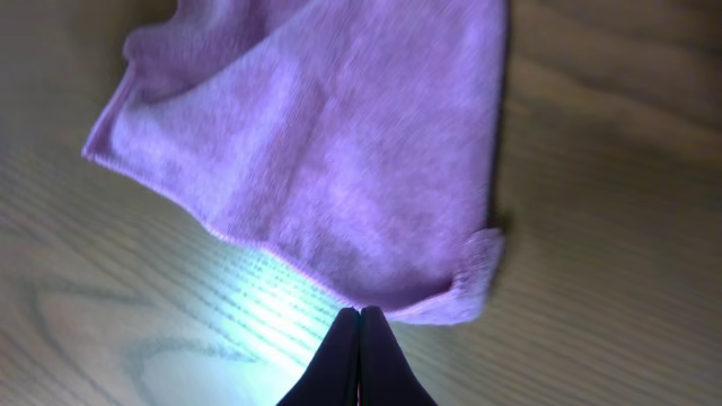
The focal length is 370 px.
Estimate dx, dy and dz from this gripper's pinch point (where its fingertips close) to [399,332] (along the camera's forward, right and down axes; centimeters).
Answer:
(9.9, 2.3, 3.4)

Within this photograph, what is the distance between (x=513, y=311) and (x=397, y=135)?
0.105 m

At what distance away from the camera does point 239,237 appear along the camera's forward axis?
204 millimetres

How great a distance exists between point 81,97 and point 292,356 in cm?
21.6

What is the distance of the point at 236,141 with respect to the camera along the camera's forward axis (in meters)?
0.203

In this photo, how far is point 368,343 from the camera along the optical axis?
0.235ft

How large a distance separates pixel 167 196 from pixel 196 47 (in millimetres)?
89

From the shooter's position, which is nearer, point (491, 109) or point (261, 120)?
point (491, 109)

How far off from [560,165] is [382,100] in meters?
0.091

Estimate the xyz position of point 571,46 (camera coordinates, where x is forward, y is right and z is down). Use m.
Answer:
(0.171, 0.101, -0.073)

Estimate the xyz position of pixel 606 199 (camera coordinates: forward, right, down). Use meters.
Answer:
(0.169, 0.116, -0.001)

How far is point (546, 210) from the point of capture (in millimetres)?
176

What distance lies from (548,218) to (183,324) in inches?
8.51

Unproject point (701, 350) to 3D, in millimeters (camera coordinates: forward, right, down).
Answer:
(162, 153, 66)

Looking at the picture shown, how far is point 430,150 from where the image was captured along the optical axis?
183mm

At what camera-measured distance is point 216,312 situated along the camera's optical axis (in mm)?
219

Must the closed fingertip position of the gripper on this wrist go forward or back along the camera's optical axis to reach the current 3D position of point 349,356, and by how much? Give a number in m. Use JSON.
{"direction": "back", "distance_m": 0.028}

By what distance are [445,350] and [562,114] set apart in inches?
5.12

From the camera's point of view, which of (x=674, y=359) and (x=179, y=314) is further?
(x=179, y=314)

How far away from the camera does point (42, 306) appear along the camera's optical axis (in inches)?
9.91

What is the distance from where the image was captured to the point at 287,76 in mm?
190

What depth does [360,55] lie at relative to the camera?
186 millimetres

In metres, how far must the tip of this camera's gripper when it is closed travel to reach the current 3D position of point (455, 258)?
0.100

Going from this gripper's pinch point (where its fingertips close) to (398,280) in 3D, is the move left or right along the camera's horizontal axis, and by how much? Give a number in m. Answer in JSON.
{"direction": "right", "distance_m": 0.022}

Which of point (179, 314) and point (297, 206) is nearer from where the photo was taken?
point (297, 206)
